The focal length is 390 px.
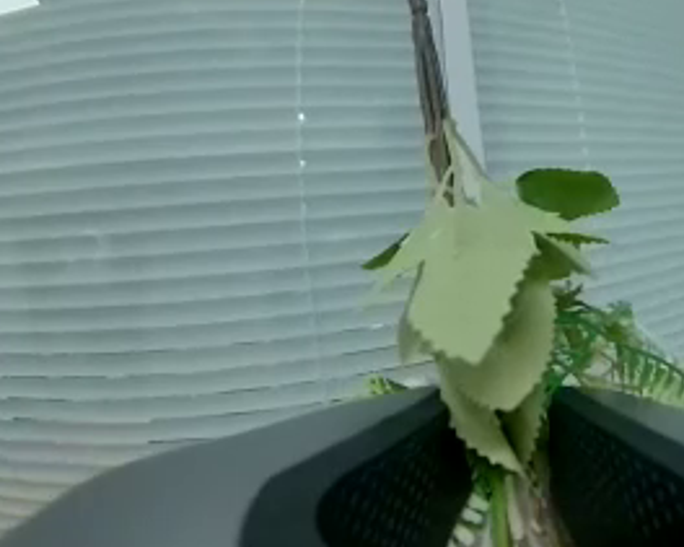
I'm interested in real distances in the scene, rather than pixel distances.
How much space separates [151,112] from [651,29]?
2.152ft

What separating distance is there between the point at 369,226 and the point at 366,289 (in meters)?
0.059

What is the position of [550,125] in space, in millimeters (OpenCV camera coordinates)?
(231, -169, 381)

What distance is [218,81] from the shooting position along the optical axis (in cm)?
36.7

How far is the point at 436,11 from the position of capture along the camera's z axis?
36.5 centimetres

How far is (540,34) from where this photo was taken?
37.3cm

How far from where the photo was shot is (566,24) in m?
0.372

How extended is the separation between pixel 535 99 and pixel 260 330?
37.9 centimetres

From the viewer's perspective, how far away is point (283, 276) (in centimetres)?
38.1

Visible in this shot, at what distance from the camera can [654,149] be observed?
0.388 metres

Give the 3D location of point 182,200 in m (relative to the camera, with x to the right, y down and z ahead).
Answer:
(-0.147, -0.062, 0.373)

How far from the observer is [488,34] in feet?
1.215

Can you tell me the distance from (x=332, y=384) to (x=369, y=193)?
185 millimetres

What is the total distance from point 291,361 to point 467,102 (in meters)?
0.312

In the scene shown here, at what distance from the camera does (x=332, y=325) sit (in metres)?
0.385

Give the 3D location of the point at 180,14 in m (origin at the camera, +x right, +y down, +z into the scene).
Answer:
(-0.182, -0.245, 0.361)

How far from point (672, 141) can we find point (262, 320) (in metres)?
0.564

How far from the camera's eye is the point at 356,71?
1.214 feet
